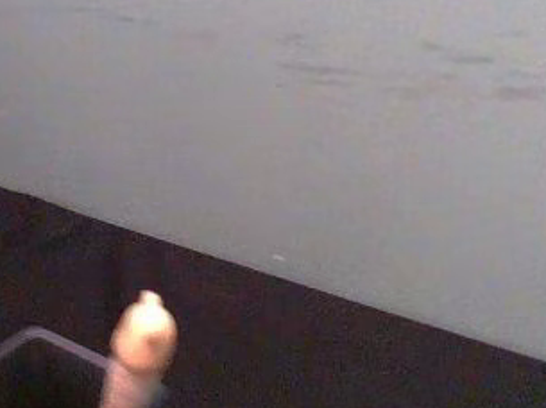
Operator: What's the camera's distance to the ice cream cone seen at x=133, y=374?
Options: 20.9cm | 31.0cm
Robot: 20.9cm
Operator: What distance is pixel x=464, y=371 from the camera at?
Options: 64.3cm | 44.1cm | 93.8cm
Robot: 44.1cm
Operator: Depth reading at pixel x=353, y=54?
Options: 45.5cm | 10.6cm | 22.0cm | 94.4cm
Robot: 45.5cm
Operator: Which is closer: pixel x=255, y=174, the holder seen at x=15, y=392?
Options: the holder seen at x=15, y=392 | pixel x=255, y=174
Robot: the holder seen at x=15, y=392
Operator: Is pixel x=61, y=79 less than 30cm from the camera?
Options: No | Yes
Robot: No
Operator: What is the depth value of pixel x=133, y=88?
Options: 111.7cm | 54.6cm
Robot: 54.6cm
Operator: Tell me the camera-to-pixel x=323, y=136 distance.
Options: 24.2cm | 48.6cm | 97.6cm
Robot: 48.6cm
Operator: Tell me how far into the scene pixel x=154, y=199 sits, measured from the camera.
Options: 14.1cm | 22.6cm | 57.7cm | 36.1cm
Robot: 57.7cm
